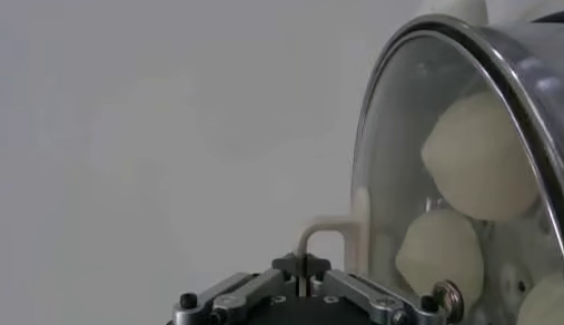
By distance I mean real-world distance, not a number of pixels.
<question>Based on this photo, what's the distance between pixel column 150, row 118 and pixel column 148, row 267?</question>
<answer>About 9.2 in, straight-line.</answer>
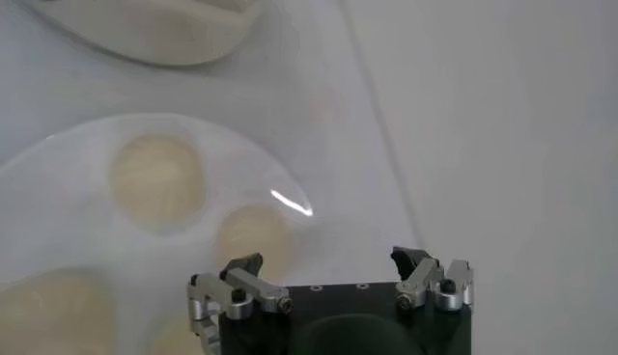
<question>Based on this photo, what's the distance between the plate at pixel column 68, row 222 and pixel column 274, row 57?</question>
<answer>About 12.5 in, straight-line.</answer>
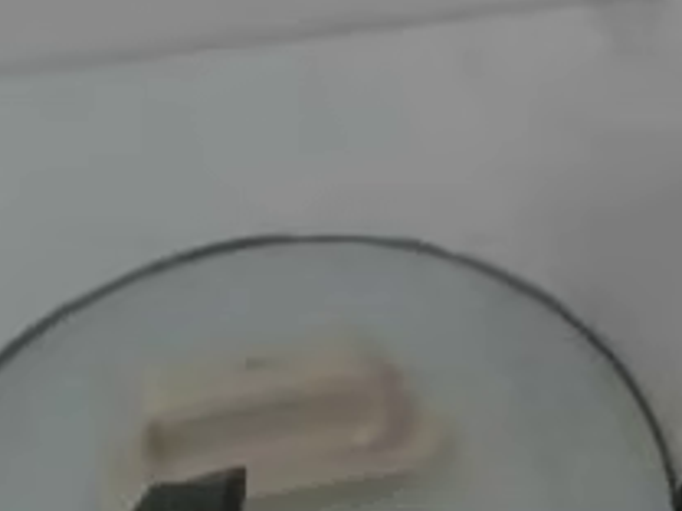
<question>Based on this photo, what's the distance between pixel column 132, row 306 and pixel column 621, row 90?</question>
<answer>About 11.1 in, straight-line.</answer>
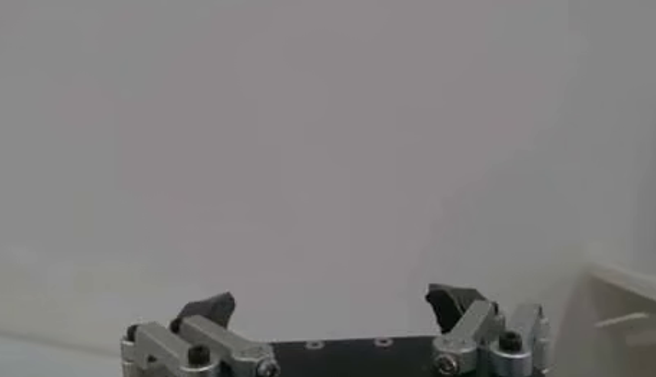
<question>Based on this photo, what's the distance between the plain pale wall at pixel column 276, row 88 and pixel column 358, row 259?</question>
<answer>About 9.0 in, straight-line.</answer>
